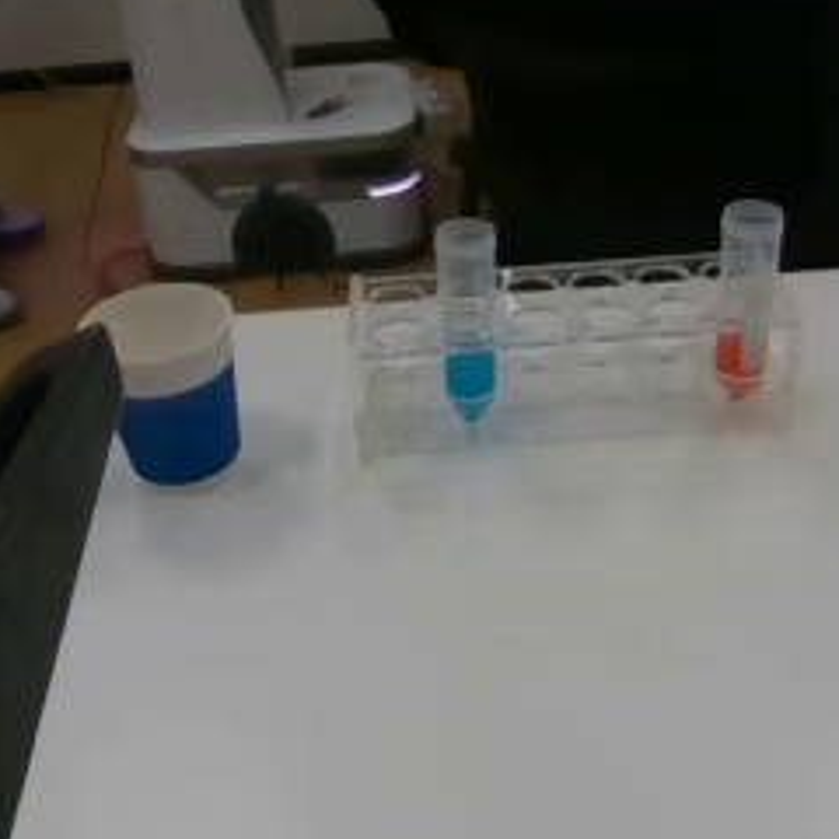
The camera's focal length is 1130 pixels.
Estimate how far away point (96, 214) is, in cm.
261.5
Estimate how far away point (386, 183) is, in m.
2.253
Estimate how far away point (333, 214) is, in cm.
224.5
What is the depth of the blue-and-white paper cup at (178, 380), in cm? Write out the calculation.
Physical size ≈ 10.1 cm
Edge pixels: (146, 288), (212, 473)
Size in the image = √((212 − 146)² + (473 − 288)²) = 196 px
Distance = focal length × physical size / size in the image = 1130 × 10.1 / 196 = 58.2 cm
